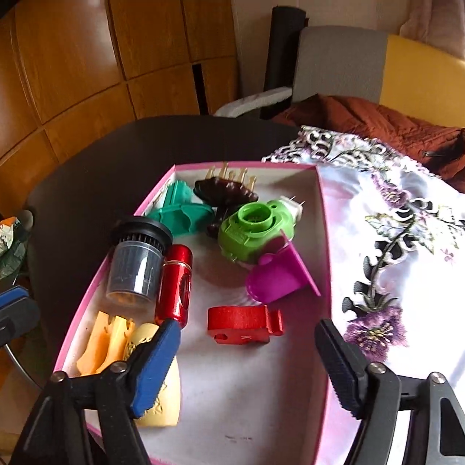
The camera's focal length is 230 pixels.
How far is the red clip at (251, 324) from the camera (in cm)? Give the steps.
Physical size ≈ 4.7 cm
Endpoints: (207, 326), (283, 323)
Apparent size = √((283 - 207)² + (326 - 323)²) = 76 px
Distance from the camera = focal length × physical size / apparent size = 230 × 4.7 / 76 = 14.2 cm
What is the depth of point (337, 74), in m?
0.619
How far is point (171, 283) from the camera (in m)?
0.165
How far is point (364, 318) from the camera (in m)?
0.161
